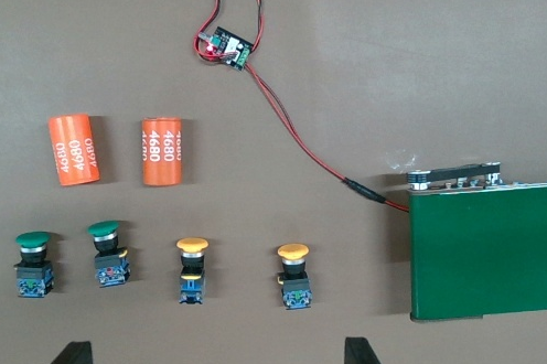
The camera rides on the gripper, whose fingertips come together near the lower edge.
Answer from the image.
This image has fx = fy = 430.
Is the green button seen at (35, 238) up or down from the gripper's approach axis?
In the tool frame, the vertical direction toward the green button seen at (35, 238) is down.
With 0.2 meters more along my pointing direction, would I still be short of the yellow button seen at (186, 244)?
Yes
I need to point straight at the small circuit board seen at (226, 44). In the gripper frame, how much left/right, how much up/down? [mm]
You'd move 17 millimeters left and 203 millimeters up.
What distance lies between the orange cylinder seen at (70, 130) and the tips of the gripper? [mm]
409 millimeters, roughly.
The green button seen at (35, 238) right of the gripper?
No
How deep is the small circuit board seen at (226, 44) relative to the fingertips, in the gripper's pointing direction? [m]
Around 0.371 meters forward.
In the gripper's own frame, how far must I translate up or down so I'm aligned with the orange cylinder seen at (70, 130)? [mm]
The gripper should go 99 millimeters up.
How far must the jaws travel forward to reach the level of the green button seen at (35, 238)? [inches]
14.4 inches or so.
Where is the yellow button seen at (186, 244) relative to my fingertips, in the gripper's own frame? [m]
It's 0.067 meters left, 0.040 meters down and 0.367 meters forward in the gripper's frame.
